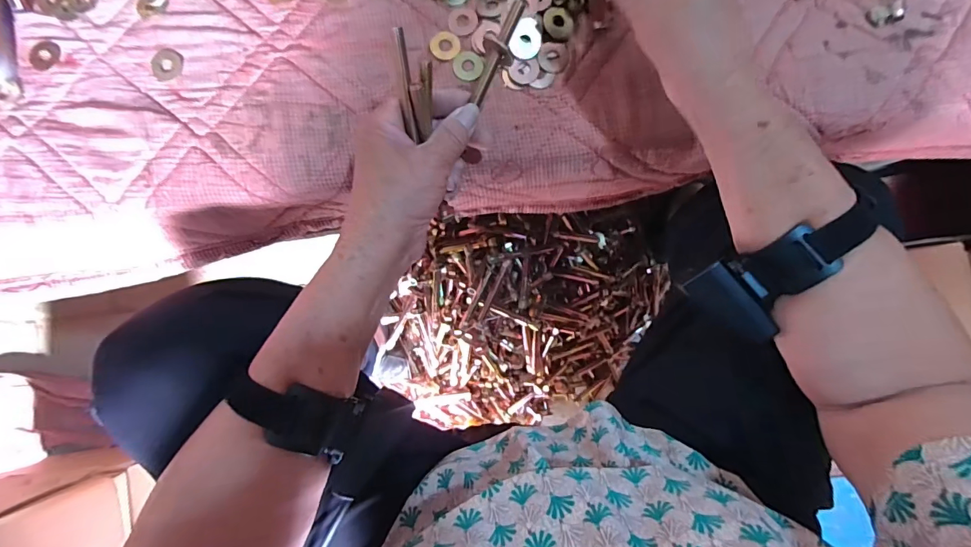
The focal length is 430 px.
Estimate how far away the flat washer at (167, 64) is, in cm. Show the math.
Edge pixels: (150, 63), (184, 63)
Actual size ≈ 2.7 cm
Size in pixels = 184 − 150 = 34 px
Distance = focal length × actual size ÷ size in pixels = 430 × 2.7 ÷ 34 = 34.1 cm
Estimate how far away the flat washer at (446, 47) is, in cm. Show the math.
Edge pixels: (428, 46), (460, 46)
Actual size ≈ 2.6 cm
Size in pixels = 460 − 428 = 32 px
Distance = focal length × actual size ÷ size in pixels = 430 × 2.6 ÷ 32 = 34.9 cm
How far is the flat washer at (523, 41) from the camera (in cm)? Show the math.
Edge pixels: (525, 17), (525, 60)
Actual size ≈ 3.4 cm
Size in pixels = 60 − 17 = 43 px
Distance = focal length × actual size ÷ size in pixels = 430 × 3.4 ÷ 43 = 34.0 cm
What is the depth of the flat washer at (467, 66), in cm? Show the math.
Edge pixels: (452, 66), (483, 66)
Actual size ≈ 2.6 cm
Size in pixels = 483 − 452 = 31 px
Distance = focal length × actual size ÷ size in pixels = 430 × 2.6 ÷ 31 = 36.1 cm
